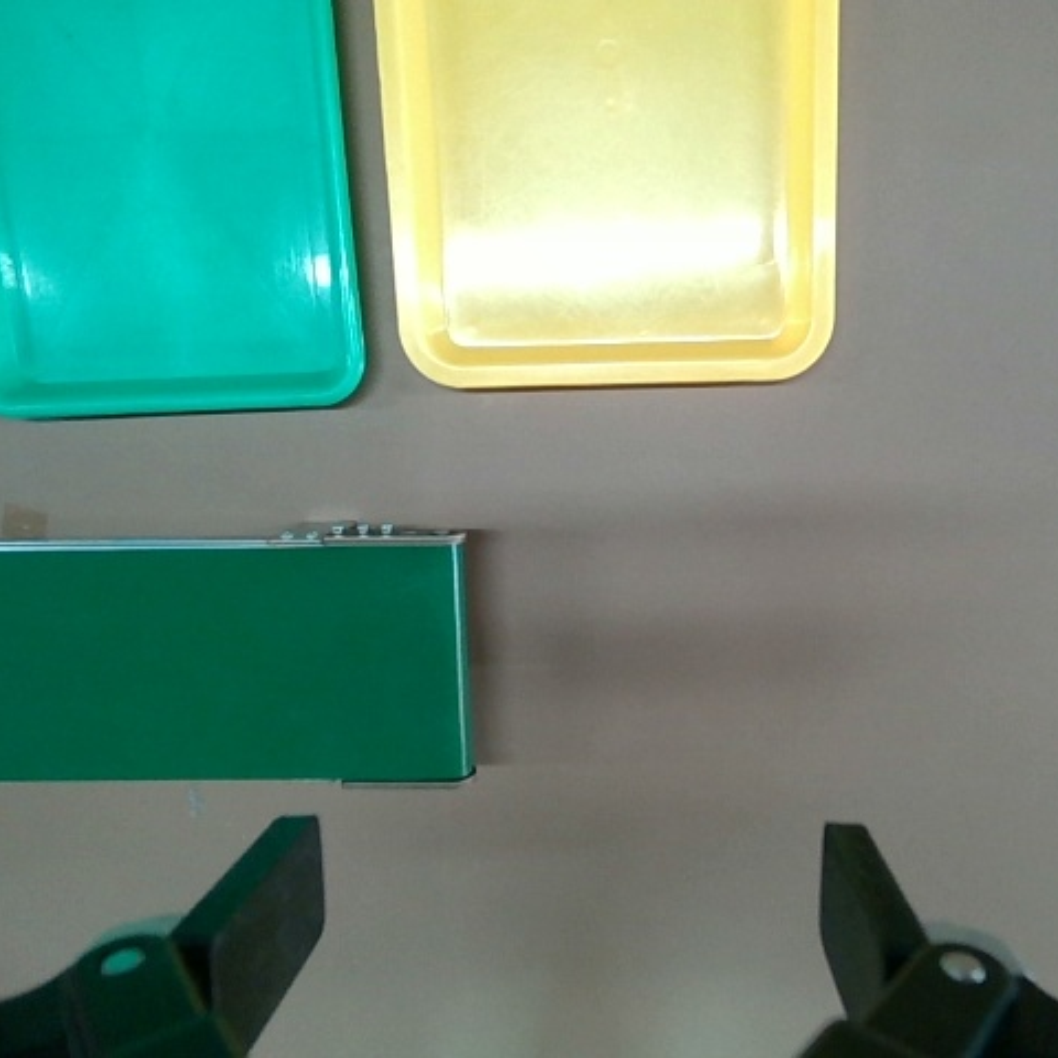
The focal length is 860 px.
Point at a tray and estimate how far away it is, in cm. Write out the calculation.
Pixel: (613, 166)
Opposite edges: (391, 193), (834, 193)
Size in the image = 834 - 391 = 443 px
True size ≈ 26.3 cm
Depth = focal length · true size / size in the image = 860 · 26.3 / 443 = 51.1 cm
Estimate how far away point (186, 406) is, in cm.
53.5
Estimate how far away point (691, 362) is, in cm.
52.5
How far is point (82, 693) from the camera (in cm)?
51.7
